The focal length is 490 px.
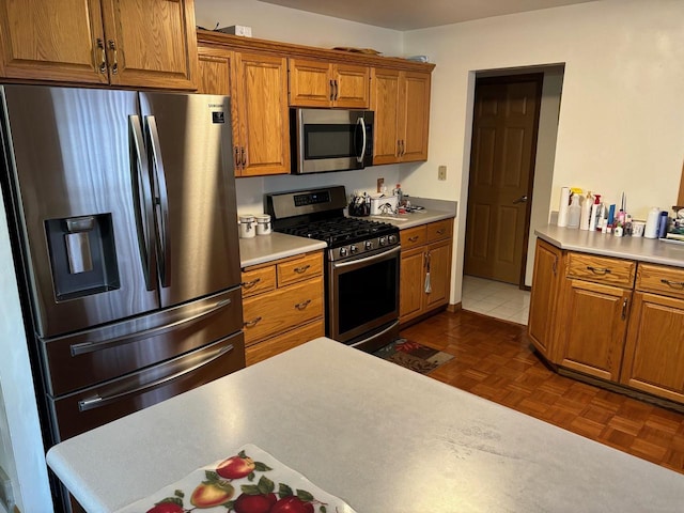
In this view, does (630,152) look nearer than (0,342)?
No

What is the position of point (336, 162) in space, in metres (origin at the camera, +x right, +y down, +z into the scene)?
(-0.04, -0.66, 3.45)

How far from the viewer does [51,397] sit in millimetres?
1861

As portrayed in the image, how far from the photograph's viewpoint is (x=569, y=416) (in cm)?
282

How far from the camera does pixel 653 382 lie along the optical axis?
9.37 feet

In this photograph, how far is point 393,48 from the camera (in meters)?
4.30

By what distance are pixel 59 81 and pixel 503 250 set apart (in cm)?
440

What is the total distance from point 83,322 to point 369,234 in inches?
75.9

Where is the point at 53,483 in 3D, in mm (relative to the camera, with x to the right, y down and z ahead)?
(-1155, 911, 1951)

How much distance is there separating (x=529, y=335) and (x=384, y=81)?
2213 mm

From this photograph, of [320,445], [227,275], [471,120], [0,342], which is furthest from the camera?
[471,120]

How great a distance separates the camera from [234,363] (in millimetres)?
2512

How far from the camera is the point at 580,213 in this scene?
11.5 feet

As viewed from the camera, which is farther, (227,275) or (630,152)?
(630,152)

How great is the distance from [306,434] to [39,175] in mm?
1328

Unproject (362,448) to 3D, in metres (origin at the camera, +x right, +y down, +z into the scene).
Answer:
(0.04, 0.40, 1.01)

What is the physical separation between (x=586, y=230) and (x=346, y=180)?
6.08 feet

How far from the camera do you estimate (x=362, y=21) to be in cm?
392

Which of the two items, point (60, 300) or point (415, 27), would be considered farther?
point (415, 27)

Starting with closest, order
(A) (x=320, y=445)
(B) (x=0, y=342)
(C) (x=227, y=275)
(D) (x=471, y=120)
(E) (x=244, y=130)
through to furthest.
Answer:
(A) (x=320, y=445)
(B) (x=0, y=342)
(C) (x=227, y=275)
(E) (x=244, y=130)
(D) (x=471, y=120)

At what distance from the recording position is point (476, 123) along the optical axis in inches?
202

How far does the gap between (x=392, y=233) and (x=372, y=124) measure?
85cm

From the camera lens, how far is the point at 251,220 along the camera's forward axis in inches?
125
